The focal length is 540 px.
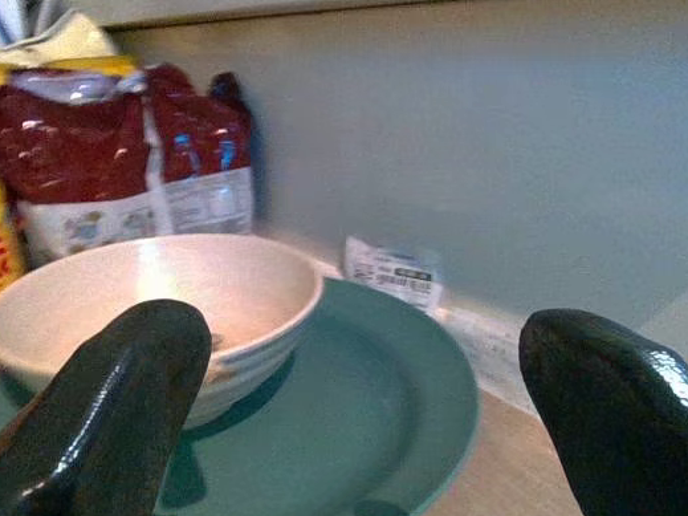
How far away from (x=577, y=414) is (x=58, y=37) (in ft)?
1.75

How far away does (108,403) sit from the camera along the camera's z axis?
63 millimetres

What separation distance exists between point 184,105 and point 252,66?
0.06 meters

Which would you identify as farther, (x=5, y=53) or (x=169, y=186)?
(x=5, y=53)

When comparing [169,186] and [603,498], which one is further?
[169,186]

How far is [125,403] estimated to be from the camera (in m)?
0.07

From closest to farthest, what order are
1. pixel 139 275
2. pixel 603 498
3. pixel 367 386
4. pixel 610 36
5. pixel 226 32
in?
pixel 603 498, pixel 610 36, pixel 367 386, pixel 139 275, pixel 226 32

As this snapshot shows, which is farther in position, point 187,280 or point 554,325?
point 187,280

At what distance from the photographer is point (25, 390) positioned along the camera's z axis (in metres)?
0.25

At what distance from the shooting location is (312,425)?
0.26 metres

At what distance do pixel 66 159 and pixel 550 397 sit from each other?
31.1 centimetres

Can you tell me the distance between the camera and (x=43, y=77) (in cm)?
33.4

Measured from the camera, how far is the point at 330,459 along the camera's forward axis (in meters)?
0.23

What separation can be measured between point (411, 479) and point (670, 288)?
13.3cm

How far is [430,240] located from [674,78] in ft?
0.46

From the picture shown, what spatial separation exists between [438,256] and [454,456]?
0.435 feet

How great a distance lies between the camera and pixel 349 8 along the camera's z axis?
1.005 ft

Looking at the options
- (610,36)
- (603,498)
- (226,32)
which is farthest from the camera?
(226,32)

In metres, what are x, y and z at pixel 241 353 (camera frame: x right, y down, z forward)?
(-0.039, 0.037, 0.203)

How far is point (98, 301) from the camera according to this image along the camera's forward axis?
0.986 ft

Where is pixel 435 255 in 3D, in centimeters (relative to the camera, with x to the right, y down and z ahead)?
(5.2, -0.1, 31.4)

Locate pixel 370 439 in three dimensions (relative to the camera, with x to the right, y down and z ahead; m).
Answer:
(0.012, 0.082, 0.242)

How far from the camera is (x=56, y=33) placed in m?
0.48
